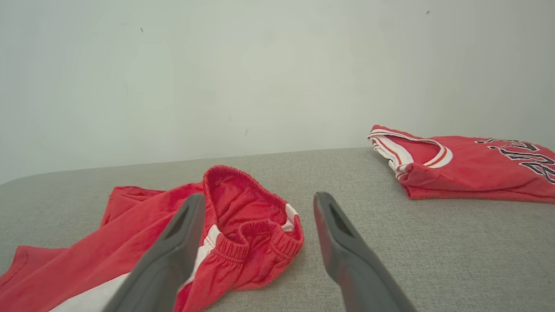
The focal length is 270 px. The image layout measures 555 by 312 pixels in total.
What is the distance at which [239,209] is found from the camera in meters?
0.289

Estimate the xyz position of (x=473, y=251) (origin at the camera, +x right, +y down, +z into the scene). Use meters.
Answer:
(0.178, 0.086, 0.238)

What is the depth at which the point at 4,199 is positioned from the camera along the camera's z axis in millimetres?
450

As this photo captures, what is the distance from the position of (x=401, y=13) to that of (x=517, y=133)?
14.83 inches

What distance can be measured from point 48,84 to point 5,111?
0.566ft

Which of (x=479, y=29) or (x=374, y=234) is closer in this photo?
(x=374, y=234)

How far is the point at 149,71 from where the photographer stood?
634 mm

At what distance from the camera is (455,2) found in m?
0.547

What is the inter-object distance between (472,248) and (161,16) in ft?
2.177

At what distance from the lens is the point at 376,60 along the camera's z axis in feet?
1.946

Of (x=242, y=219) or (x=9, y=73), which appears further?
(x=9, y=73)

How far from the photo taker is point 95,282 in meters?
0.197

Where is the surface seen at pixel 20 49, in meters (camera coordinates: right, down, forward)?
(-0.609, -0.254, 0.639)

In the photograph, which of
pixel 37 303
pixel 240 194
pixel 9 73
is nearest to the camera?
pixel 37 303

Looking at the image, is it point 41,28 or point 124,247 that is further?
point 41,28

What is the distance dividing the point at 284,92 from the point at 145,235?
46.4 centimetres

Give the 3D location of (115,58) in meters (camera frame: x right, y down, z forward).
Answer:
(-0.366, -0.221, 0.630)

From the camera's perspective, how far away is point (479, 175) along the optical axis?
305 mm

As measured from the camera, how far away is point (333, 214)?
0.099 metres

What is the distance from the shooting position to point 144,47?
61.8 cm

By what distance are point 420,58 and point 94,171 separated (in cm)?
69.1

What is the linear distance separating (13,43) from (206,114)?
48.7 centimetres

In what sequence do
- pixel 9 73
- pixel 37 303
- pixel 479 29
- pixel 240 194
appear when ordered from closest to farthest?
1. pixel 37 303
2. pixel 240 194
3. pixel 479 29
4. pixel 9 73
